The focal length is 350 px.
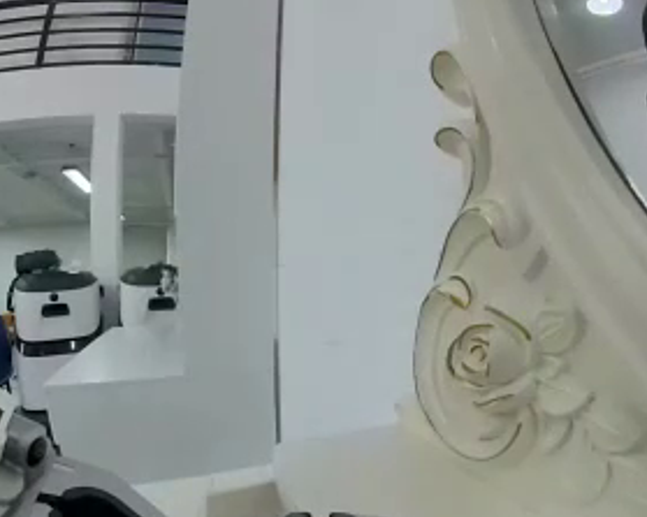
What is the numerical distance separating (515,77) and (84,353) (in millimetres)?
1328

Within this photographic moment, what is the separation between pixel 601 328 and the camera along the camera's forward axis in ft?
0.462

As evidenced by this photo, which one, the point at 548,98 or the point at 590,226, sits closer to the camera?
the point at 590,226

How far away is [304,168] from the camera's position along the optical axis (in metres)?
0.728

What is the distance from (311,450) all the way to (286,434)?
0.673m

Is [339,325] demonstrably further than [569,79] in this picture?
Yes

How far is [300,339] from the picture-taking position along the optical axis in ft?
2.435

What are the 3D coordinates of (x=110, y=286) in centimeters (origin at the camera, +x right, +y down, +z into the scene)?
(-161.8, 16.2, 242.5)

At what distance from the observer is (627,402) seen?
0.128 m

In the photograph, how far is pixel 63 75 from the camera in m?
2.642

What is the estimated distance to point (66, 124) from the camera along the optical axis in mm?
2748

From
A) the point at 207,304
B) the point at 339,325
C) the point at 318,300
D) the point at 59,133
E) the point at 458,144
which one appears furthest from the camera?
the point at 59,133

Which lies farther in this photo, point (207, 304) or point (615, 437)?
point (207, 304)

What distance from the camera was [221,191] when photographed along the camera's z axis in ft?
2.901

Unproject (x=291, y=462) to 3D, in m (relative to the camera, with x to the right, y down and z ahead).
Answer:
(-0.027, 0.161, 0.246)

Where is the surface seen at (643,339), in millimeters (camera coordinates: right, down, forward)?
(141, 29, 119)

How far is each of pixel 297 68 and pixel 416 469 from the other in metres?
0.833

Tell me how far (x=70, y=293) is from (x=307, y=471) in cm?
221.0

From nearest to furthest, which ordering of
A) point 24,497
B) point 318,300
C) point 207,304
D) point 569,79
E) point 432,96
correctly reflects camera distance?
point 24,497 < point 569,79 < point 432,96 < point 318,300 < point 207,304

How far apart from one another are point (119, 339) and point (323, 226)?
1158 millimetres

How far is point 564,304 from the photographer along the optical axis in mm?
171

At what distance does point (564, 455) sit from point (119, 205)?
127.58 inches

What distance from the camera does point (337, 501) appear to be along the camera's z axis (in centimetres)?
19.6
